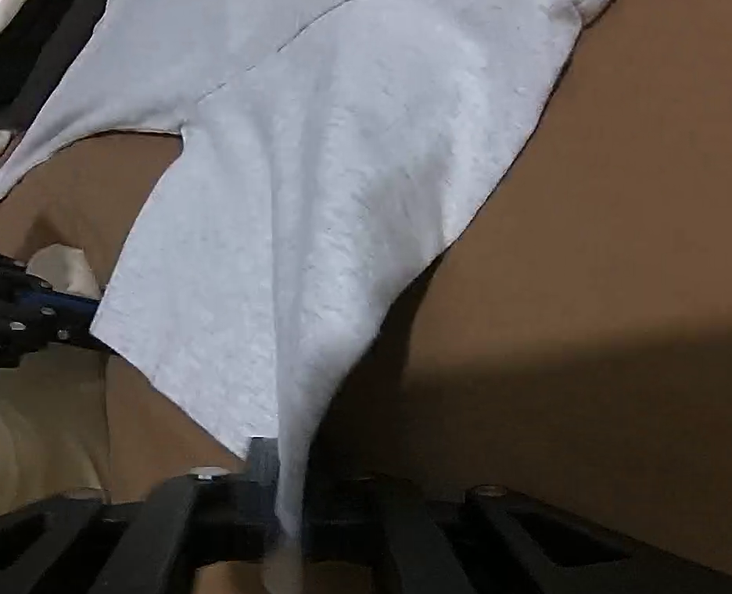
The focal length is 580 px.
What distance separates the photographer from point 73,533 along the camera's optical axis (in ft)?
0.229

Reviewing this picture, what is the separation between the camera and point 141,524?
76mm

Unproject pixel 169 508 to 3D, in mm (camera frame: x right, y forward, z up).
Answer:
(-30, 82, -33)

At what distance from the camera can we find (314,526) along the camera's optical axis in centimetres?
9.3

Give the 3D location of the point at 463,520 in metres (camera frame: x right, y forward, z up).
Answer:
(0.017, 0.090, -0.036)

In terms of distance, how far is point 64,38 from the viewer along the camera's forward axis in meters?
0.545

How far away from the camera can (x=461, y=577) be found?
6.6 cm

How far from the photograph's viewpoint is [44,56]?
0.539m

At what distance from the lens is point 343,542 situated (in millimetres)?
93

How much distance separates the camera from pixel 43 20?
21.47 inches

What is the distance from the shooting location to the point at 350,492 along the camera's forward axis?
10.2 centimetres

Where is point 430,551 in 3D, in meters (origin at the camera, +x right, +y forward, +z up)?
(0.010, 0.074, -0.034)
